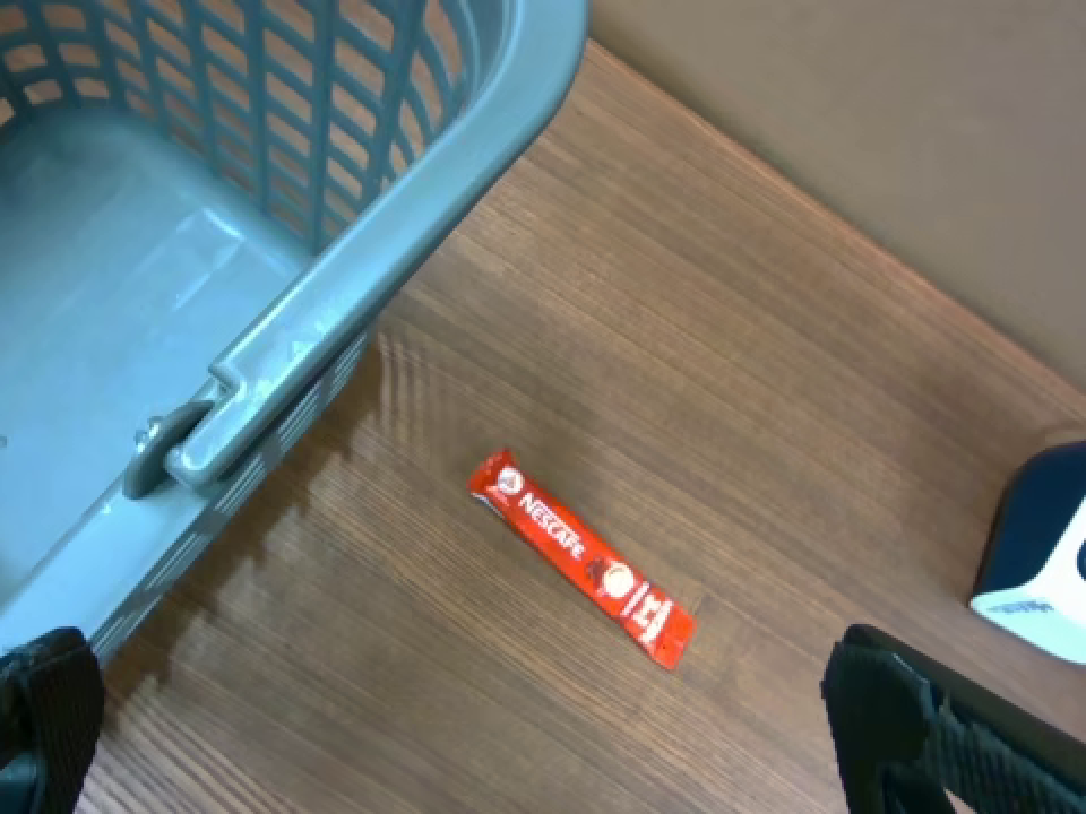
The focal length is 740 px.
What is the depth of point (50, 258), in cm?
39.2
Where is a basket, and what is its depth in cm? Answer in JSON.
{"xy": [100, 202], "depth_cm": 40.4}
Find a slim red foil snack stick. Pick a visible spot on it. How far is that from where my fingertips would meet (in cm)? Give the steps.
Where the fingertips would meet: pixel (461, 669), depth ~ 9.5 cm
Slim red foil snack stick: pixel (654, 620), depth ~ 41.7 cm
Forward = object depth - fingertip depth = 41.7 - 9.5 = 32.2 cm
Right of the fingertips ~ 10.7 cm
Down from the fingertips ~ 8.7 cm
Straight-line distance = sqrt(forward**2 + right**2 + down**2) = sqrt(32.2**2 + 10.7**2 + 8.7**2) = 35.0 cm
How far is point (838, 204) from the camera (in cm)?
51.4
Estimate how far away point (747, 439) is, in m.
0.463
